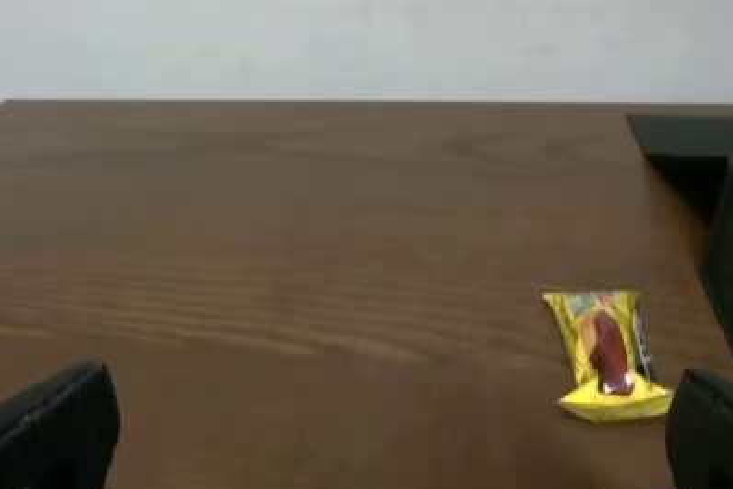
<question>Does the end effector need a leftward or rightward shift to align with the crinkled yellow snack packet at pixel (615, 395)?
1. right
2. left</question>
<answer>1</answer>
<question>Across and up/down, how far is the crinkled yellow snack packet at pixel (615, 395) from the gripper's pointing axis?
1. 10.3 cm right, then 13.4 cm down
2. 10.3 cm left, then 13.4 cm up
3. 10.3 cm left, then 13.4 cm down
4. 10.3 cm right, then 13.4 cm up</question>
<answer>1</answer>
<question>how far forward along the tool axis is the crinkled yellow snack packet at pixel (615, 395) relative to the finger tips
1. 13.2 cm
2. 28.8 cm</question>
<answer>1</answer>
